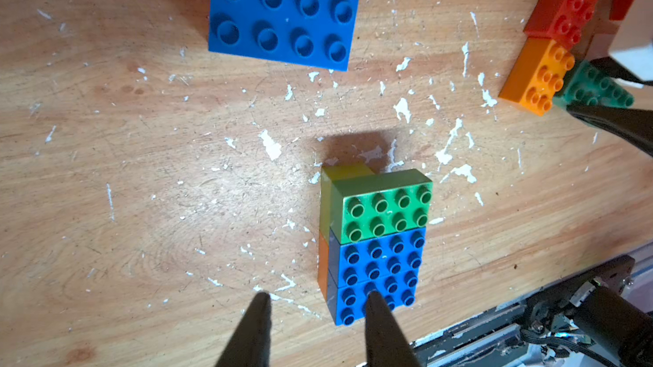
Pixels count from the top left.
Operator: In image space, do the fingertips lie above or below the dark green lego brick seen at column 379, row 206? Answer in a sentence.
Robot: In the photo, the fingertips are below the dark green lego brick seen at column 379, row 206.
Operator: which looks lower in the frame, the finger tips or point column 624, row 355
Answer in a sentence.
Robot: In the frame, point column 624, row 355 appears lower than the finger tips.
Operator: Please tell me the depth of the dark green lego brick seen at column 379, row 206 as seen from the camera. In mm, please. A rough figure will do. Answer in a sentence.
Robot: That's 180 mm.
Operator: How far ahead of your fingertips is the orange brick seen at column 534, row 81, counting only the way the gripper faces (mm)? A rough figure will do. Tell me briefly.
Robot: Something like 154 mm.
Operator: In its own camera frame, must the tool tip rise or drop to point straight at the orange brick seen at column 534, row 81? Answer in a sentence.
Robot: Move up in the image.
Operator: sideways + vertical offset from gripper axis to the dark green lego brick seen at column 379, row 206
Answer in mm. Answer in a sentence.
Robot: You'd move 38 mm right and 27 mm down.
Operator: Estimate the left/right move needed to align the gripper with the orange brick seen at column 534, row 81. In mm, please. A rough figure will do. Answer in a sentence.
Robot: My estimate is 163 mm right.
